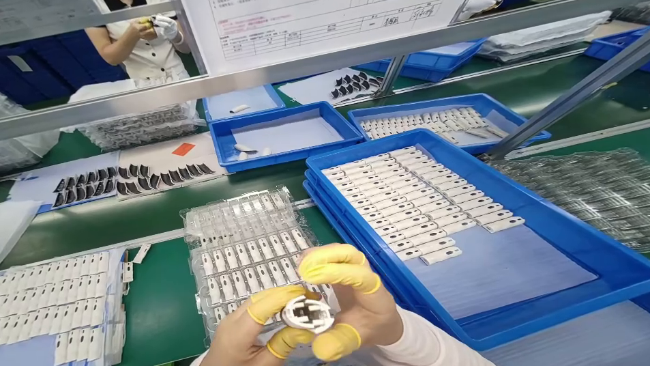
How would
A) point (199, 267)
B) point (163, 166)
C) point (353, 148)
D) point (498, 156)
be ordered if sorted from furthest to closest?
1. point (498, 156)
2. point (163, 166)
3. point (353, 148)
4. point (199, 267)

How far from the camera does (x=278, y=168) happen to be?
0.899m

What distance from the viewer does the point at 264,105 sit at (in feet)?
3.872

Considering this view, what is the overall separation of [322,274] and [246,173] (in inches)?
31.64

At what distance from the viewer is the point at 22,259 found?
0.465m

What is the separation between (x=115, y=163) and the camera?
0.787 m

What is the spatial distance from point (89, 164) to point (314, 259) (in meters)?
1.259

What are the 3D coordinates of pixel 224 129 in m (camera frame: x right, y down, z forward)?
(-0.472, -0.345, 0.979)

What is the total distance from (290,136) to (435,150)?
555mm

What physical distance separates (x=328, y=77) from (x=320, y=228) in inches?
46.67

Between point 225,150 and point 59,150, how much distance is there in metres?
1.100

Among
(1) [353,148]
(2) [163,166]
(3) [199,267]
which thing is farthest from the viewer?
(2) [163,166]

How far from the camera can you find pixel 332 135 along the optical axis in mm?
1038

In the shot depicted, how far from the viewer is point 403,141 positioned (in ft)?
2.517

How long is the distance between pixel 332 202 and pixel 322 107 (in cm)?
74.7

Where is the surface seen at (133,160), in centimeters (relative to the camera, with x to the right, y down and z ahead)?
(-86.7, -15.2, 81.1)

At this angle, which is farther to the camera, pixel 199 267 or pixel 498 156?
pixel 498 156

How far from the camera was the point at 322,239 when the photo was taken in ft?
2.174

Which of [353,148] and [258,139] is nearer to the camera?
[353,148]

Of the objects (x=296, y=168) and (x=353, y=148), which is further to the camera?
(x=296, y=168)

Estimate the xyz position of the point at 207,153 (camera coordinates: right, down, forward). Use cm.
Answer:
(-51.1, -18.1, 87.4)

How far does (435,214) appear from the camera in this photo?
0.618 meters

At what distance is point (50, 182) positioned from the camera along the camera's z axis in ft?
2.189
